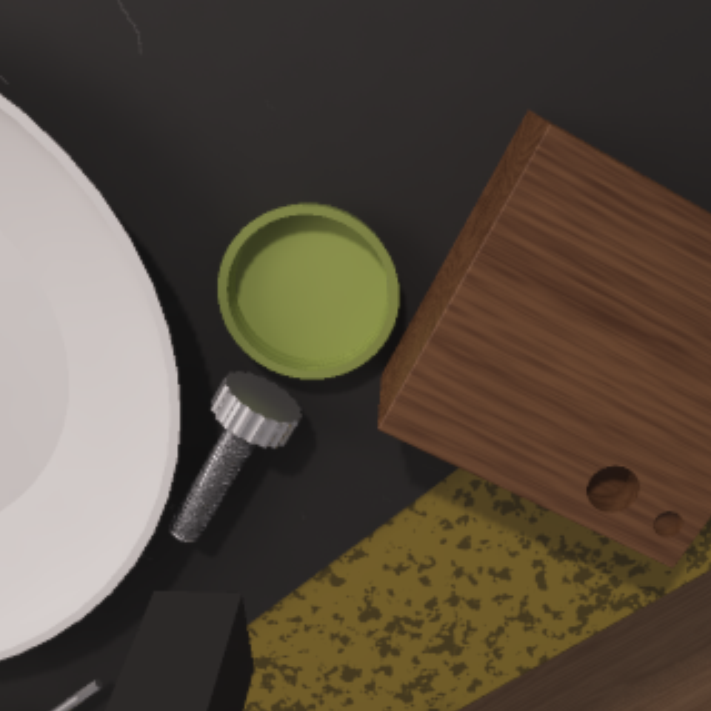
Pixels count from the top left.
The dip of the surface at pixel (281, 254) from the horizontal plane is 0 degrees.
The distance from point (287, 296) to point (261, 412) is 4 centimetres.
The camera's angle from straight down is 21 degrees.
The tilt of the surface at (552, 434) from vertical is 90 degrees.
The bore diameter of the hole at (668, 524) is 1 centimetre.
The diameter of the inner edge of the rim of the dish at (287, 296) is 5 centimetres.
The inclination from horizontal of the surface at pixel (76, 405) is 20 degrees.
